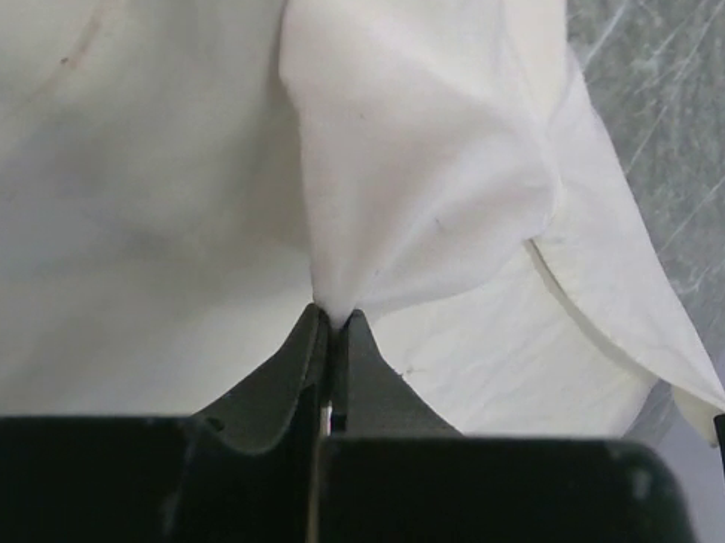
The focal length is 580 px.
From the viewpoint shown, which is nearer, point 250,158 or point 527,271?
point 250,158

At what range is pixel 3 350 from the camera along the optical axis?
0.18 m

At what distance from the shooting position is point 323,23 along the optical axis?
0.19m

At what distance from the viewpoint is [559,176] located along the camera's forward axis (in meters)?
0.30

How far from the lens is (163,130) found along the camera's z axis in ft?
0.59

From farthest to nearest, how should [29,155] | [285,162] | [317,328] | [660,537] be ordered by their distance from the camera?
1. [285,162]
2. [29,155]
3. [317,328]
4. [660,537]

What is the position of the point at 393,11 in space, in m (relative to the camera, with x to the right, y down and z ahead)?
(0.011, -0.094, 0.207)

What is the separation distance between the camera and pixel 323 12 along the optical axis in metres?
0.19

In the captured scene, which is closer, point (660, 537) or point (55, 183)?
point (660, 537)

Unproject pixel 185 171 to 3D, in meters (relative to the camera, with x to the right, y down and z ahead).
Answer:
(-0.058, -0.033, 0.191)

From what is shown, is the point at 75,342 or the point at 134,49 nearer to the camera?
the point at 134,49

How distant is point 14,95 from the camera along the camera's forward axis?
5.96 inches

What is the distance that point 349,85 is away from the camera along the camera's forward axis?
20.8cm

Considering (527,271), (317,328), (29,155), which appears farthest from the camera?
(527,271)

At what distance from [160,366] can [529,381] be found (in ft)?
0.95

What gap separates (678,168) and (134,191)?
413 millimetres

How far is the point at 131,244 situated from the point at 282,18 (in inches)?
3.52

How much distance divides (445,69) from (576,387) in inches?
13.84

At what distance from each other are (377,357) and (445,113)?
155 millimetres

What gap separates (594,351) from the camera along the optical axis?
0.48m

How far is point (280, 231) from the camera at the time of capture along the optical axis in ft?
0.74

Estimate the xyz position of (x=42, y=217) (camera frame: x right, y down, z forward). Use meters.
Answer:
(-0.094, -0.016, 0.169)

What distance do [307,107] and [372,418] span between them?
0.485 feet
